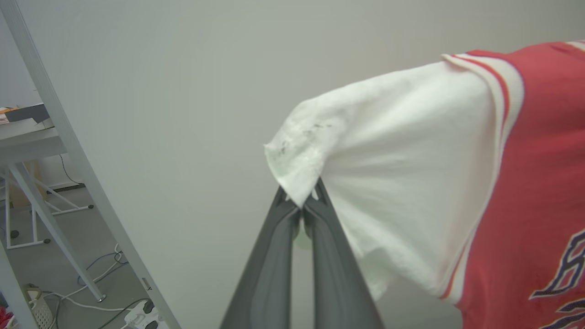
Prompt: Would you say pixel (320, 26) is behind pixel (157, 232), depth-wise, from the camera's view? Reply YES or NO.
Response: NO.

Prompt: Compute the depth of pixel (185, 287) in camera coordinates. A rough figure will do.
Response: Looks like 42 centimetres.

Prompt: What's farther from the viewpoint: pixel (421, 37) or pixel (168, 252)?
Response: My answer is pixel (168, 252).

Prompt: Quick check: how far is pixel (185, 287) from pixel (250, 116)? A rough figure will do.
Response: It's about 35 centimetres.

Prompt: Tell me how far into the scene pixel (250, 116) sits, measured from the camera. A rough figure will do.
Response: 31 centimetres or so.

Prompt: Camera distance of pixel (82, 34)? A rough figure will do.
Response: About 28 centimetres from the camera.

